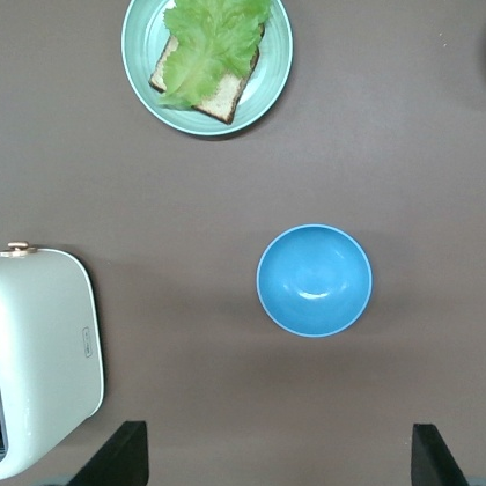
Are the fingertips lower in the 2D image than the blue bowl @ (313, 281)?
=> yes
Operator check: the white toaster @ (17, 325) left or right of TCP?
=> left
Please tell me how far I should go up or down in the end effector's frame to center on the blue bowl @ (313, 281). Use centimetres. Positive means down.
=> -0.5
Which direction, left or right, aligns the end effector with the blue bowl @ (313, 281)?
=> right
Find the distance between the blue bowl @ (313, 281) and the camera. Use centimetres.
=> 56.2
